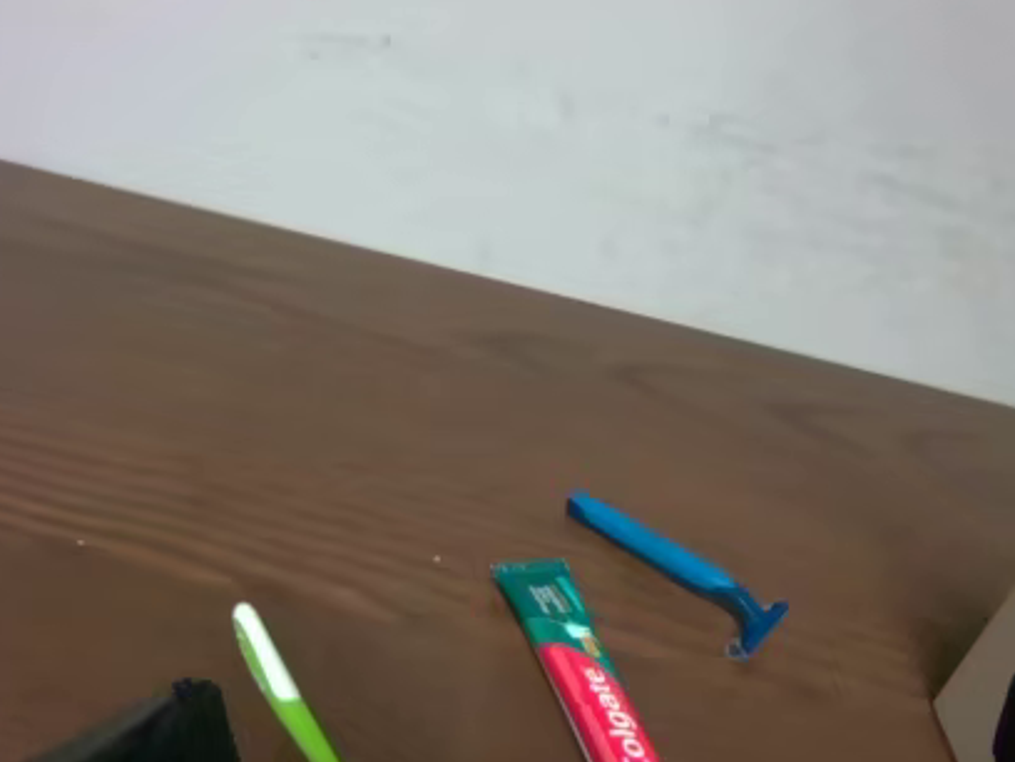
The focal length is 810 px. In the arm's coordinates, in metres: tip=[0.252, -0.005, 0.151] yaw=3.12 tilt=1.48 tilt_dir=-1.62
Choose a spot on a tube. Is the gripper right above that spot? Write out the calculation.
Tube: at (536, 581)
Going straight down, the gripper lands: below the image
Offset right in the image ≈ 0.016 m
Offset up in the image ≈ 0.188 m
Image right, in the arm's axes = (cos(yaw), sin(yaw)) = (cos(3.12), sin(3.12)) = (-1.000, 0.022)
Image up, in the arm's axes = (-sin(yaw), cos(yaw)) = (-0.022, -1.000)
Move = offset right × image right + offset up × image up = 0.016 × (-1.000, 0.022) + 0.188 × (-0.022, -1.000) = (-0.020, -0.188) m
Goal = tip + move = (0.252, -0.005) + (-0.020, -0.188) = (0.232, -0.193) m
Length of the move = √((-0.020)² + (-0.188)²) = 0.189 m
Lined up (within 0.02 m)? 0.189 ≥ 0.02, so no
